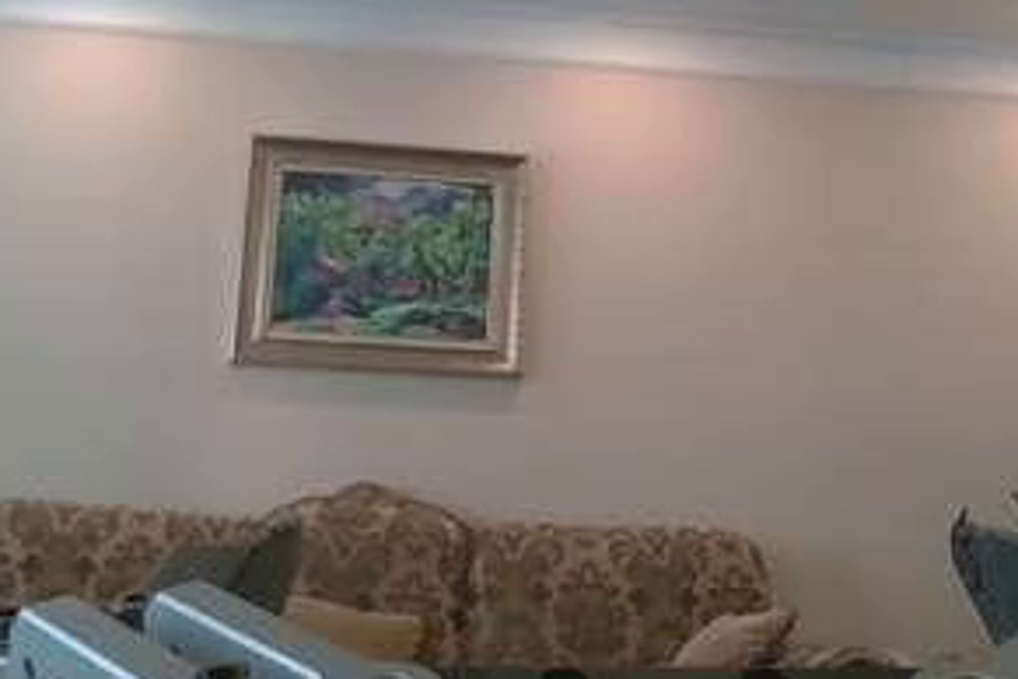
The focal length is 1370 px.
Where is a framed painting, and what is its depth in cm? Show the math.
Pixel: (379, 257)
Opposite edges: (243, 250), (519, 263)
Size in pixels = √((519 - 243)² + (263 - 250)²) = 276 px
Actual size ≈ 76.4 cm
Depth = focal length · actual size / size in pixels = 1370 · 76.4 / 276 = 379.2 cm
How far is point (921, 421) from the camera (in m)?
3.92
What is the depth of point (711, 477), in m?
3.79
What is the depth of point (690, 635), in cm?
326.0
